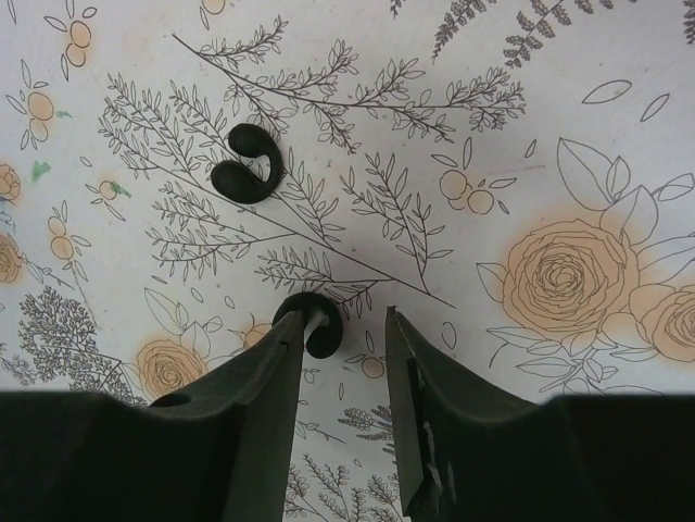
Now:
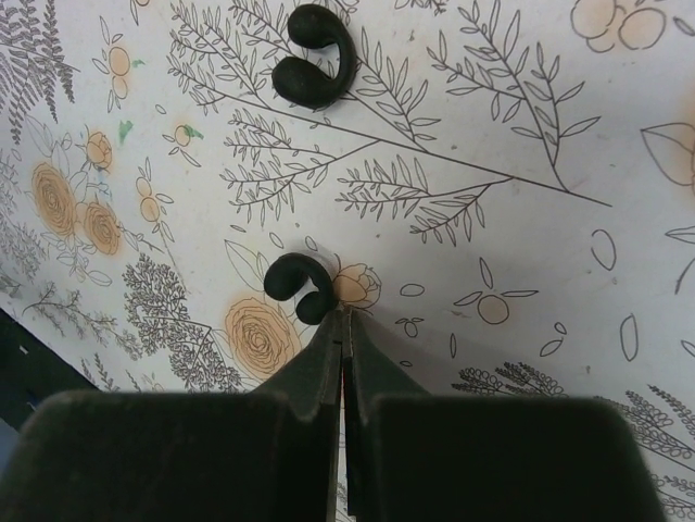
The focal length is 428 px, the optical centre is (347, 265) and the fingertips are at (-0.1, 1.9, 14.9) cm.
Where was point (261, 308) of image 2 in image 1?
[176, 348]
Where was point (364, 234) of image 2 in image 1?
[277, 301]
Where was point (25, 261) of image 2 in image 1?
out of view
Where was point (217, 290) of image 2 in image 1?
[131, 330]
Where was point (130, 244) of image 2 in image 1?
[34, 276]
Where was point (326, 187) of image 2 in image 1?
[247, 260]
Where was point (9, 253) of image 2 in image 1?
out of view
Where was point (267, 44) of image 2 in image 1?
[204, 135]
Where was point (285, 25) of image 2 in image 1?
[223, 127]
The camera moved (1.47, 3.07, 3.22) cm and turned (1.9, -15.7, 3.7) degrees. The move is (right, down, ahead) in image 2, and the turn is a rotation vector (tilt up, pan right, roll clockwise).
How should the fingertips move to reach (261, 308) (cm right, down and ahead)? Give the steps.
Match in image 1: (176, 348)
Lens distortion: small
Corrected for the turn = (176, 348) rotated by (-1.9, 15.7, -3.7) degrees = (306, 364)
Disparity in y = 364 - 308 = 56 px
Pixels from centre = 364 - 265 = 99 px
Depth = (focal length * move down - pixels from centre * move ahead) / disparity = (428 * 3.07 - 99 * 3.22) / 56 = (1313.96 - 318.78) / 56 = 995.18 / 56 = 17.8 cm
Right of the camera = (x - centre x) * depth / focal length = (261 - 347) * 17.8 / 428 = -3.6 cm
Down from the camera = (y - centre y) * depth / focal length = (308 - 265) * 17.8 / 428 = 1.8 cm
Offset = (right, down, depth) - fingertips = (-3.6, 1.8, 17.8) - (-0.1, 1.9, 14.9) = (-3.5, -0.1, 2.9) cm
Between the fingers? no
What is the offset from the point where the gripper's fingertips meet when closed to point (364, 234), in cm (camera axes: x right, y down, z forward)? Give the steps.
Match in image 1: (277, 301)
Lens distortion: small
Corrected for the turn = (277, 301) rotated by (-1.9, 15.7, -3.7) degrees = (398, 316)
Disparity in y = 316 - 234 = 82 px
Pixels from centre = 316 - 265 = 51 px
Depth = (focal length * move down - pixels from centre * move ahead) / disparity = (428 * 3.07 - 51 * 3.22) / 82 = (1313.96 - 164.22) / 82 = 1149.74 / 82 = 14.0 cm
Right of the camera = (x - centre x) * depth / focal length = (364 - 347) * 14.0 / 428 = 0.6 cm
Down from the camera = (y - centre y) * depth / focal length = (234 - 265) * 14.0 / 428 = -1.0 cm
Offset = (right, down, depth) - fingertips = (0.6, -1.0, 14.0) - (-0.1, 1.9, 14.9) = (0.7, -2.9, -0.9) cm
Between the fingers? no
